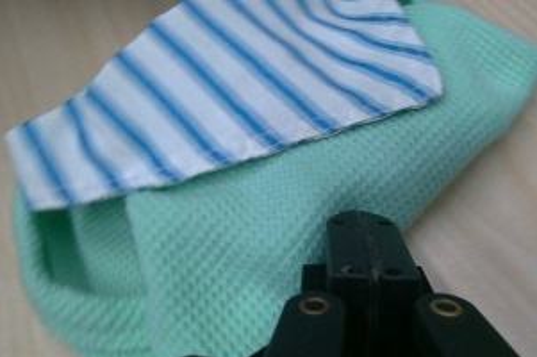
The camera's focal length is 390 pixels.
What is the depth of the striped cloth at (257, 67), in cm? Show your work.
True span ≈ 15.7 cm
Endpoints: (9, 145), (408, 21)
Span in the image = √((408 − 9)² + (145 − 21)²) = 418 px
Distance from the camera = focal length × true span ÷ span in the image = 390 × 15.7 ÷ 418 = 14.6 cm
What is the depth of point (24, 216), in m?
0.130
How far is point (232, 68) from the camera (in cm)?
14.4
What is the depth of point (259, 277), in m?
0.093
